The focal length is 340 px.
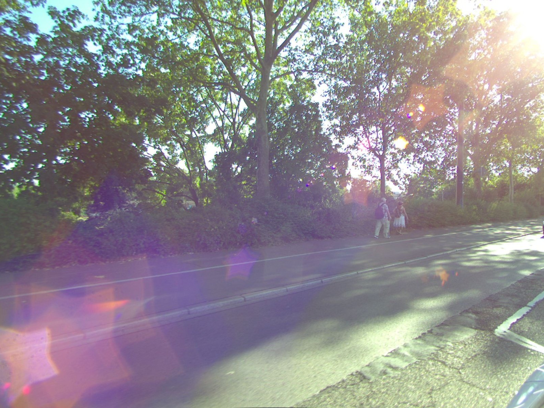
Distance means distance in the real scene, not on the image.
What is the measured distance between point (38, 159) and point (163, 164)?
491 inches

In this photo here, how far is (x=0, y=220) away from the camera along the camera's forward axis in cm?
691

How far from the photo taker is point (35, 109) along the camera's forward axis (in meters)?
7.13

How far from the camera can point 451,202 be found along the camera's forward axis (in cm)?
2255

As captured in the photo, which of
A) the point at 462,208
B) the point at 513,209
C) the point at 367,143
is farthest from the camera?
the point at 513,209

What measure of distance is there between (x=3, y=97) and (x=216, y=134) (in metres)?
18.5

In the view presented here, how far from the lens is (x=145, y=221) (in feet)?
29.8

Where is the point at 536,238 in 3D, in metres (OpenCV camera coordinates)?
(11.34, 1.42, 14.33)

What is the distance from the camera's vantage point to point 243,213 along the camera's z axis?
1091cm

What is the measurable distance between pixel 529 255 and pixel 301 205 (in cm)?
714

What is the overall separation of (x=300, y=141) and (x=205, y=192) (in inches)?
254

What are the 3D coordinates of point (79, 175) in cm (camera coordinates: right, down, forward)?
(-637, -92, 1127)

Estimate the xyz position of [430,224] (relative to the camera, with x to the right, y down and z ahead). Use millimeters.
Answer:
(9161, 1130, 19411)

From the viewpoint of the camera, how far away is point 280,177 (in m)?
13.9

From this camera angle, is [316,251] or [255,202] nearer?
[316,251]

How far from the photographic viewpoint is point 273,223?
1139 centimetres

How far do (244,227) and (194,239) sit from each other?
5.50 feet

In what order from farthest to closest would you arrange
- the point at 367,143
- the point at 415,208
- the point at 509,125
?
the point at 509,125
the point at 367,143
the point at 415,208

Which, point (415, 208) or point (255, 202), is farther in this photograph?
point (415, 208)

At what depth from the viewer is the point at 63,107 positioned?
9.22m

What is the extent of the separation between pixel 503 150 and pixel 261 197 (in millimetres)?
29148

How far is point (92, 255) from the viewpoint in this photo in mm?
7919

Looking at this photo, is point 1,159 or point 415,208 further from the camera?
point 415,208
